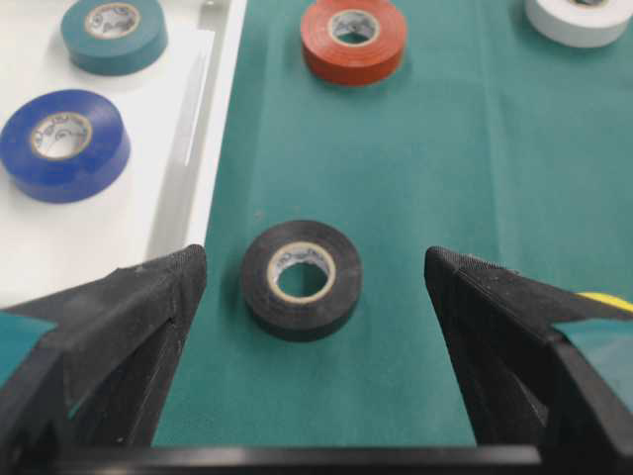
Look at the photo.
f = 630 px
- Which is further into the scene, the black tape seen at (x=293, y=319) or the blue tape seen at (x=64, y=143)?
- The blue tape
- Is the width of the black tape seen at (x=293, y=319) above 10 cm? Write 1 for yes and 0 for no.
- 0
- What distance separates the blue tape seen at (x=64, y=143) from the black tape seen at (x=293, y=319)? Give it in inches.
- About 7.6 in
